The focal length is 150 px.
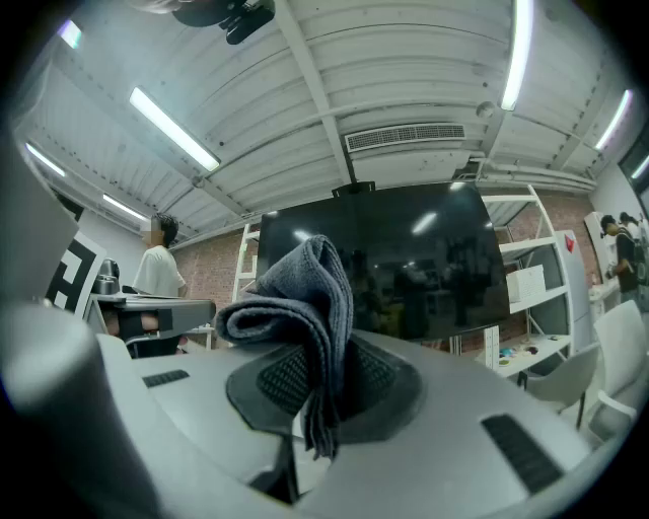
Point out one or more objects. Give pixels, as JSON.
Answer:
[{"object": "folded dark grey-blue cloth", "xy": [303, 294]}]

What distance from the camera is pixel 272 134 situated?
135.0 cm

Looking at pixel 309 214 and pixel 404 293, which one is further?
pixel 309 214

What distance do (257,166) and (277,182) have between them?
37.5 centimetres

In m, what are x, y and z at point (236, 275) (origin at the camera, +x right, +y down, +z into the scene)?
(-0.879, 0.169, 1.344)

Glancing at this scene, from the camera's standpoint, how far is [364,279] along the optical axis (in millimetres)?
620

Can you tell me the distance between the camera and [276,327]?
83mm

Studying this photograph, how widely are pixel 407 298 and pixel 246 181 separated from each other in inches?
96.70

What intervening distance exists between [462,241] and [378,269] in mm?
402

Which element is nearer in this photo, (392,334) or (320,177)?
(392,334)

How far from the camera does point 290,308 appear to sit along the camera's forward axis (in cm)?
8.3

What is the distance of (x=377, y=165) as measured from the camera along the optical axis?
1.447m

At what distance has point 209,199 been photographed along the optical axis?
2.215 meters

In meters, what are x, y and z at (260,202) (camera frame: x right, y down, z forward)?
(-1.166, -0.961, 2.423)

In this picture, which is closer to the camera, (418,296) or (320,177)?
(418,296)

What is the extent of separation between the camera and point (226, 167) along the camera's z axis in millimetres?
1696

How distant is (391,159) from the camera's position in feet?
4.466

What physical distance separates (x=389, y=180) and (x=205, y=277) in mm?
3446
